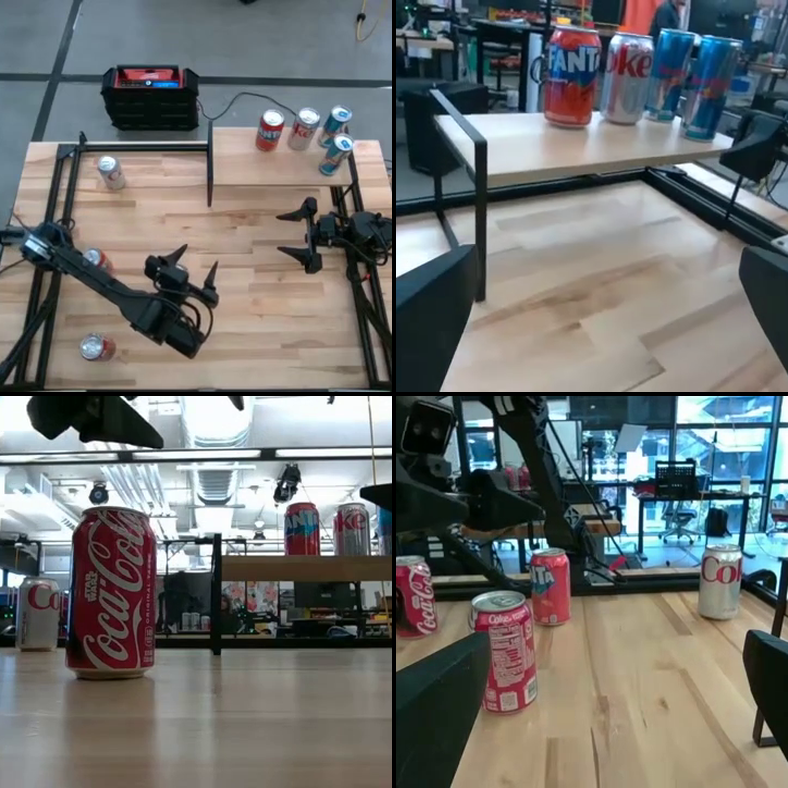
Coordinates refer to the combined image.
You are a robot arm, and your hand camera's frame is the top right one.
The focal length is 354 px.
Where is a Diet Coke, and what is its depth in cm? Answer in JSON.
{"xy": [625, 78], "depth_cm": 50.0}
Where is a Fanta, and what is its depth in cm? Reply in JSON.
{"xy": [573, 76], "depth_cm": 44.6}
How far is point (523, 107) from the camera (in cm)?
390.7
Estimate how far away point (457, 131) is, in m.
0.416
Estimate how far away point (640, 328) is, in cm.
38.1
